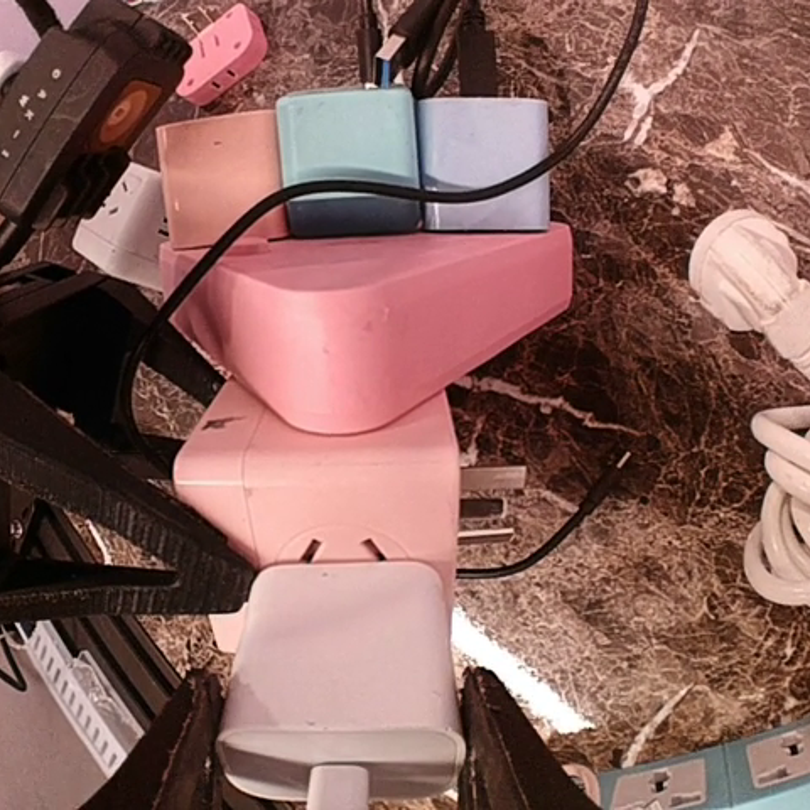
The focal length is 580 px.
<question>If you stood where the camera is, facing the same way, which way, right or left, would you turn your head to look straight at the pink plug located at (232, 46)?</question>
<answer>left</answer>
<question>Seen from the camera, which direction should I sweep my arm to get from the white power strip located at (81, 691) over to the pink plug located at (232, 46): right or left?</question>
<answer>right</answer>
<question>With y growing downward, would a filter keeping objects whose y is greater than the y of the white power strip located at (81, 691) keep the pink plug located at (232, 46)?</question>
<answer>no</answer>
<question>If the photo is trimmed a little at a time from the top, which of the white power strip located at (81, 691) or the pink plug located at (232, 46) gets cut off first?</question>
<answer>the pink plug</answer>
